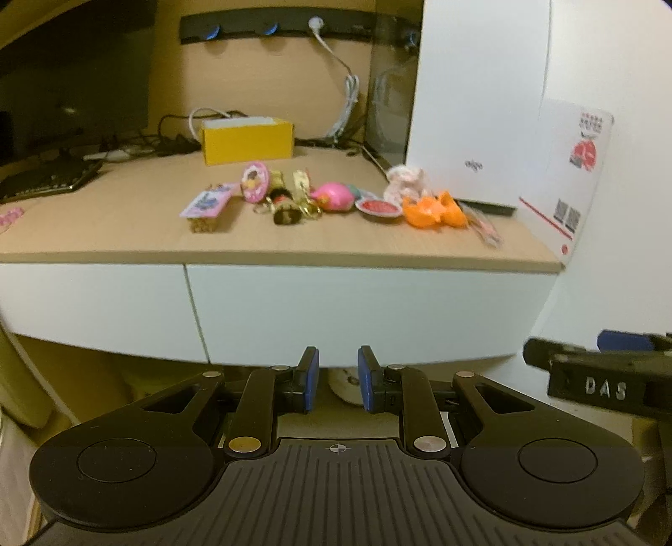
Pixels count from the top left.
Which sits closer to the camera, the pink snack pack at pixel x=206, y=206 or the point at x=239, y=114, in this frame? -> pink snack pack at pixel x=206, y=206
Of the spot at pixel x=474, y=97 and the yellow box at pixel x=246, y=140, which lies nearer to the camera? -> spot at pixel x=474, y=97
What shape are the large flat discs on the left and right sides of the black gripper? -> The large discs are round.
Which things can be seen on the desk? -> Monitor, keyboard, yellow box, cables, small colourful trinkets, orange plastic item, white panels
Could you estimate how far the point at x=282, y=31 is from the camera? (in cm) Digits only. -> 61
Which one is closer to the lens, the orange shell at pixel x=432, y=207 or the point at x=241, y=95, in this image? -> orange shell at pixel x=432, y=207
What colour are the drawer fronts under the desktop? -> The drawer fronts are white.
